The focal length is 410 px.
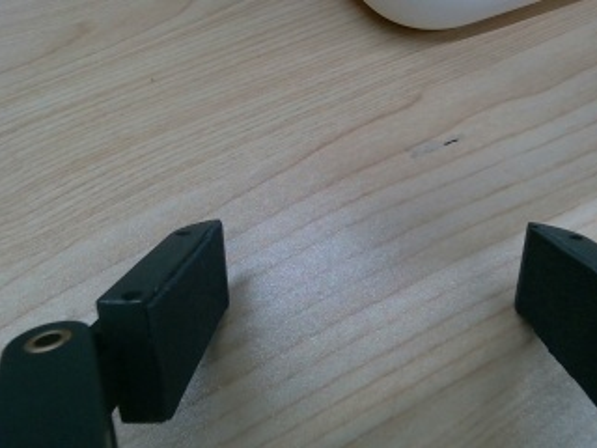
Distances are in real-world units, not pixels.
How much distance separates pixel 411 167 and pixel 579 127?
59 millimetres

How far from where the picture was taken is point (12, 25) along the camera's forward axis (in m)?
0.164

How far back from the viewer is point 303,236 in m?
0.113

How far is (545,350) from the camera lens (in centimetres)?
9.3

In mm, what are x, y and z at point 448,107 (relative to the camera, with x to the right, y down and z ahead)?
(51, -39, 132)

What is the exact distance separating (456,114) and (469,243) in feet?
0.157

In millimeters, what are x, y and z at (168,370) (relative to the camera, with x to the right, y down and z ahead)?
(-21, 24, 68)

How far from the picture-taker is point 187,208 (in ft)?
0.391

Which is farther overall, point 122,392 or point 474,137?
point 474,137

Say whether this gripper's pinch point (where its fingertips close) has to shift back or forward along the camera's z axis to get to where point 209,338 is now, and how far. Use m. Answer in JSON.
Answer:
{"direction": "back", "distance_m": 0.019}

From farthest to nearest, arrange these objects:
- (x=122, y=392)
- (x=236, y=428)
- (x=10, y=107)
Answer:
(x=10, y=107)
(x=236, y=428)
(x=122, y=392)

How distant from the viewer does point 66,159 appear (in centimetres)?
13.1

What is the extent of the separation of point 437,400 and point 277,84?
0.110m

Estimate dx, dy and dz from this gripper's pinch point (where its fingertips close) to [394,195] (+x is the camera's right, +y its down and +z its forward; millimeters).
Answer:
(8, -15, 6)

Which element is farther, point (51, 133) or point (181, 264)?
point (51, 133)

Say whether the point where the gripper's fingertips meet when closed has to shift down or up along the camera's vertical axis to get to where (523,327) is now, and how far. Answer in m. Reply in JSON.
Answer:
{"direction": "down", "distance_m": 0.019}

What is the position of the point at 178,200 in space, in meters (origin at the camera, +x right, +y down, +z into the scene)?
(-0.035, -0.007, 0.121)

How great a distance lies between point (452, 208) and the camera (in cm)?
11.3

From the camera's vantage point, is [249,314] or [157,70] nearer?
[249,314]

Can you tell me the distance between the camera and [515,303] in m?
0.098

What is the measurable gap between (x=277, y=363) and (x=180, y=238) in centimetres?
3.8

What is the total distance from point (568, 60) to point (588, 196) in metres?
0.061

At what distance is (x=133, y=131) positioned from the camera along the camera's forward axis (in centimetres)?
13.4

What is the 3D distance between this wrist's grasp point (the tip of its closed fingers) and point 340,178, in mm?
24

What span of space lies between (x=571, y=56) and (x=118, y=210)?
0.540ft

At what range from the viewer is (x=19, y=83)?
5.83 inches

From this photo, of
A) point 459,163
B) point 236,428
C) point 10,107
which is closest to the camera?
point 236,428
